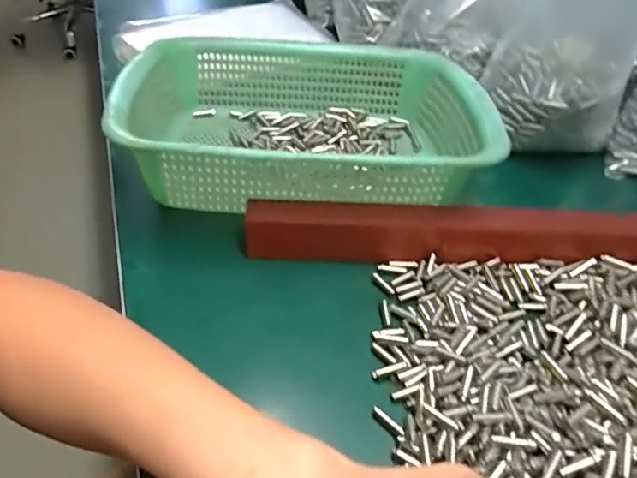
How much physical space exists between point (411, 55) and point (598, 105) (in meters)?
0.17

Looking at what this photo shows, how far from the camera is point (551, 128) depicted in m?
0.47

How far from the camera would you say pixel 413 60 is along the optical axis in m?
0.50

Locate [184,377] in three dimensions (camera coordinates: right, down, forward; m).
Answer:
(-0.063, 0.065, 0.231)

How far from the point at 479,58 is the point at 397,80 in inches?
3.42

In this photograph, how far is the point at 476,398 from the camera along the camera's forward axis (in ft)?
0.97

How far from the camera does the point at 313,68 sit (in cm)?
50.9

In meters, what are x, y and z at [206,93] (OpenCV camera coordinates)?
(-0.116, -0.150, 0.512)

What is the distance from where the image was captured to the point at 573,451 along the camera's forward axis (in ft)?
0.88

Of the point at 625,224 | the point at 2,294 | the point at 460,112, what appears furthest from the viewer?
the point at 460,112

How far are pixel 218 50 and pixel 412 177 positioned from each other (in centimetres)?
25.8

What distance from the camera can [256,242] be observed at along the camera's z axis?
36.1cm

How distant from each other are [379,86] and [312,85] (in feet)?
0.23

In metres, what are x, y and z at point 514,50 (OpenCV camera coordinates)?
(0.181, -0.175, 0.476)

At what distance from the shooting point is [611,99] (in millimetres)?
455

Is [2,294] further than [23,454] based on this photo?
No

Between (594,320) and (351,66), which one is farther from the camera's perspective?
(351,66)

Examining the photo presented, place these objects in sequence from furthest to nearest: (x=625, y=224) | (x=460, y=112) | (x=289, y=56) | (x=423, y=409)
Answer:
(x=289, y=56), (x=460, y=112), (x=625, y=224), (x=423, y=409)

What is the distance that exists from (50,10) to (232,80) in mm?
2321

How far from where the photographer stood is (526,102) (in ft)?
1.55

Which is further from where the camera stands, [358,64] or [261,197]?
[358,64]

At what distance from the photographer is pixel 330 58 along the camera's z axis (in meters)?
0.51

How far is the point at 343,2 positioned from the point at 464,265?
42.2 cm
